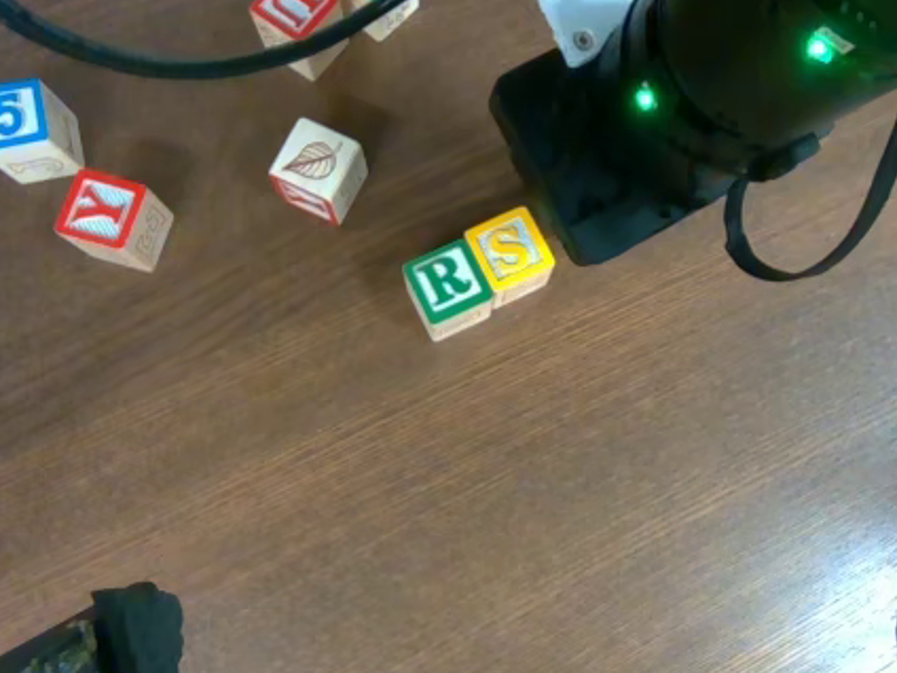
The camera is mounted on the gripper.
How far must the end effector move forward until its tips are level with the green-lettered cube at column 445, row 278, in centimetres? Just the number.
21

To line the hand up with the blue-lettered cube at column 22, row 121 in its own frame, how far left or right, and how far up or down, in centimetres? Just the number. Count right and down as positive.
(-21, -4)

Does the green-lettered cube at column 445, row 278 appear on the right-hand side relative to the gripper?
no

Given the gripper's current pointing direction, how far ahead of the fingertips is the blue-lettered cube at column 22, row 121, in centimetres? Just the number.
24

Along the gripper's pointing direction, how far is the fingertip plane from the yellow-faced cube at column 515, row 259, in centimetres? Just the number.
22

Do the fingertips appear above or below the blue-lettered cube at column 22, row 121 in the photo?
below

